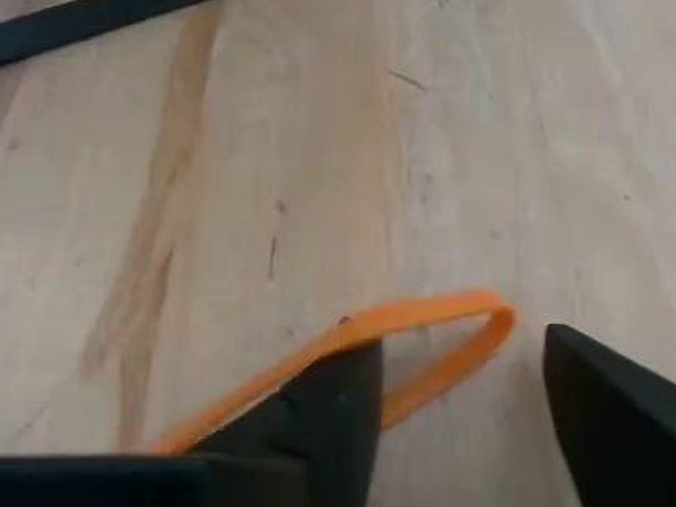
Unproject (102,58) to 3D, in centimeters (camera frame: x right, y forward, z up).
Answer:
(-5.4, 13.1, 4.6)

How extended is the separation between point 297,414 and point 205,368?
0.035m

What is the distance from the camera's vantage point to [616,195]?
0.383 feet

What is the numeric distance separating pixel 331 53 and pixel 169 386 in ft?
0.287

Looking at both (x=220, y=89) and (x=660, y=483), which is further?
(x=220, y=89)

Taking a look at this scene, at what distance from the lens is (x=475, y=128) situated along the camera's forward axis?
0.124 metres

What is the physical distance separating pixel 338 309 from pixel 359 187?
3.0cm

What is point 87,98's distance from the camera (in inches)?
4.91

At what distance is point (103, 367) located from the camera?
9.7cm

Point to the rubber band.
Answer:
(411, 314)

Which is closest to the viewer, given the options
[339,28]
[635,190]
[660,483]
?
[660,483]

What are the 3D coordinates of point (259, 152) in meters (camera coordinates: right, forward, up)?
(-0.017, 0.119, 0.022)

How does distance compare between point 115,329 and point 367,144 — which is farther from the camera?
point 367,144

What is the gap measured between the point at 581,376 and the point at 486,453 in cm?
2.1

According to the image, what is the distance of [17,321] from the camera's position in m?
0.101

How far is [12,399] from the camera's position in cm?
9.5

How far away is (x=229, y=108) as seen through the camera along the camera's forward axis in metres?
0.125

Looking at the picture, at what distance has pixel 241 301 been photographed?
0.103 metres
